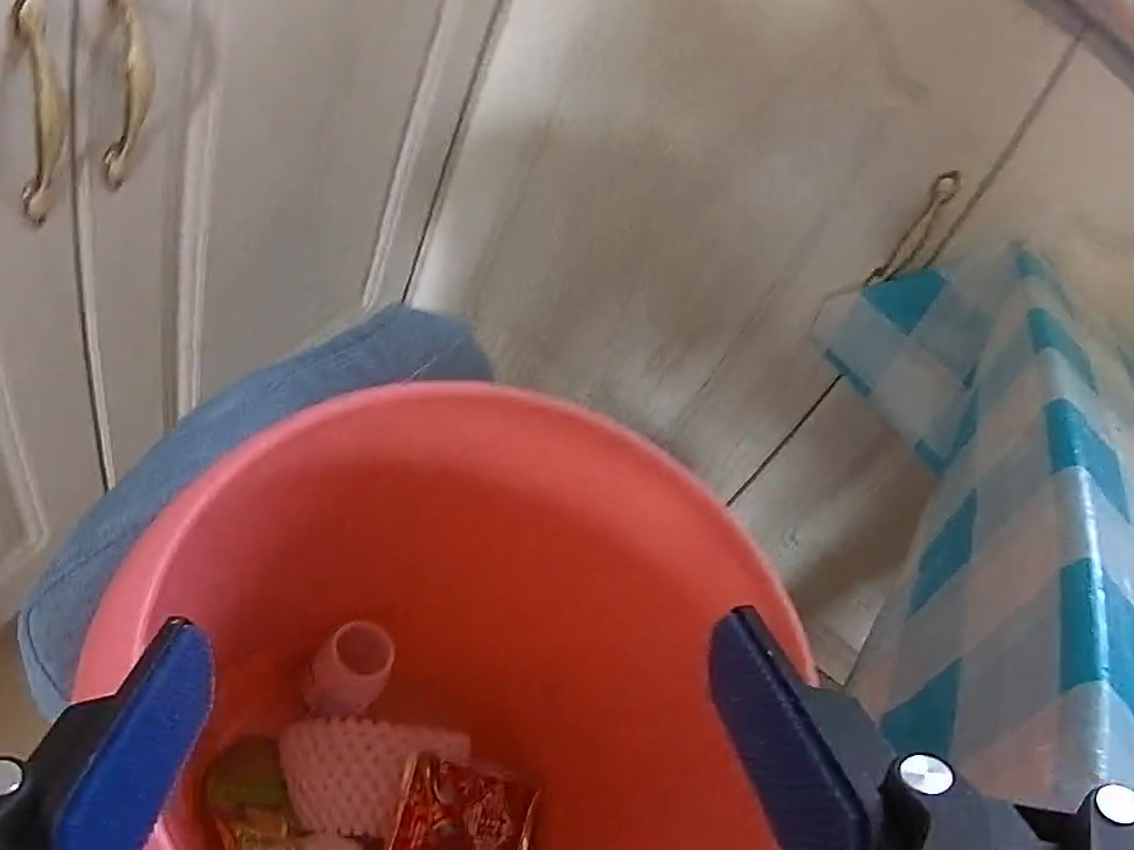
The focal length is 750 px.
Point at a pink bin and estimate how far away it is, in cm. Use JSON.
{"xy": [545, 484], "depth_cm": 27.3}
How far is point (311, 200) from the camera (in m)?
0.56
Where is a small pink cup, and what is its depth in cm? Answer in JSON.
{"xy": [358, 663], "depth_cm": 34.5}
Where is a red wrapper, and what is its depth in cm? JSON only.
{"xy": [468, 825], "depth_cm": 33.0}
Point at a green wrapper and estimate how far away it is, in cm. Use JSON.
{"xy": [255, 818], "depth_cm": 30.9}
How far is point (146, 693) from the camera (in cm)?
9.0
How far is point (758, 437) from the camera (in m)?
0.68
